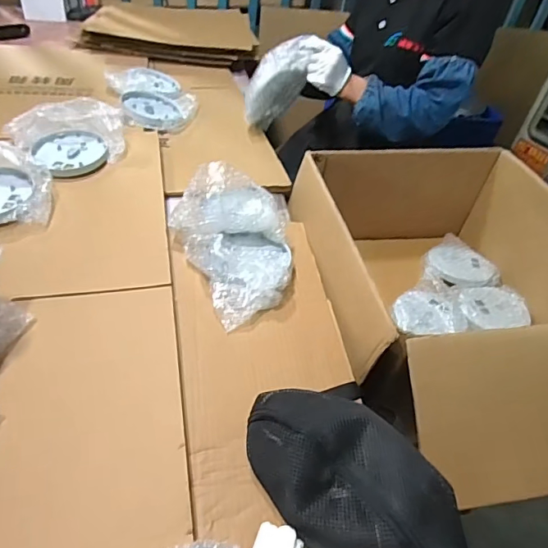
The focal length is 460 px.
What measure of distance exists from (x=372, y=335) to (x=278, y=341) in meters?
0.125

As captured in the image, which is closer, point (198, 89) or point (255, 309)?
point (255, 309)

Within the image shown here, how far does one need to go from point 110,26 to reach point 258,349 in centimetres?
106.8

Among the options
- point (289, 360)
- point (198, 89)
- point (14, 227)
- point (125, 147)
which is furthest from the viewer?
point (198, 89)

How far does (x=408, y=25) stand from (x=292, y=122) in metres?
0.607

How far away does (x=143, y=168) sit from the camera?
2.901 feet

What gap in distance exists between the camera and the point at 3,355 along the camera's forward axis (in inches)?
20.78

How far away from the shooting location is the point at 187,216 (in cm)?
72.3

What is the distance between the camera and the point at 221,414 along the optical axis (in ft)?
1.740

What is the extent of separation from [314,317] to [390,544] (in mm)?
333

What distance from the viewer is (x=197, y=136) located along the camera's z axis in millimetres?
988

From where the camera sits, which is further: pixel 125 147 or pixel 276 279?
pixel 125 147

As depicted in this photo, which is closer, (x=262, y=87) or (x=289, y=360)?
(x=289, y=360)

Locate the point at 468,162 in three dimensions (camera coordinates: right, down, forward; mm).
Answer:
(396, -224, 996)

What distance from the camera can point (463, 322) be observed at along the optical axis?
0.870 meters

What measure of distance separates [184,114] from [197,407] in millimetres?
734

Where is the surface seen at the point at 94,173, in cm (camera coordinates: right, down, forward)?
(-32.2, -17.7, 82.6)

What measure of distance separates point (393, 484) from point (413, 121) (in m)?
0.813

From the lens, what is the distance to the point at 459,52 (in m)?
0.964

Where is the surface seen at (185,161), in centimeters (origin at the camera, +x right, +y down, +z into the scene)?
(-17.7, -22.0, 92.8)

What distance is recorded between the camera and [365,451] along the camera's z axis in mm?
458

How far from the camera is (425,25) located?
0.984 m

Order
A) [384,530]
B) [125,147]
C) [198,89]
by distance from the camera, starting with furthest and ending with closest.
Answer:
1. [198,89]
2. [125,147]
3. [384,530]
